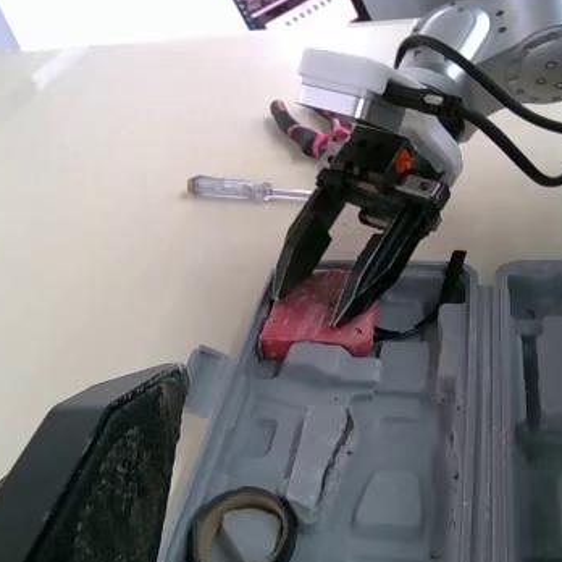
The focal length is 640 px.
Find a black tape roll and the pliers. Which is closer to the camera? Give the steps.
Black tape roll: pixel (205, 528), depth ≈ 26.6 cm
Pliers: pixel (314, 141), depth ≈ 50.8 cm
Comparison: 26.6 < 50.8
Answer: black tape roll
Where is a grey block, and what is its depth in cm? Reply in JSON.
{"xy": [328, 427], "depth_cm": 29.4}
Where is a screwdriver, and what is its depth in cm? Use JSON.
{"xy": [205, 186], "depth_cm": 49.1}
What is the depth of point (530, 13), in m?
0.324
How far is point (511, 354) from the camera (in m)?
0.307
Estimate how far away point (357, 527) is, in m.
0.260
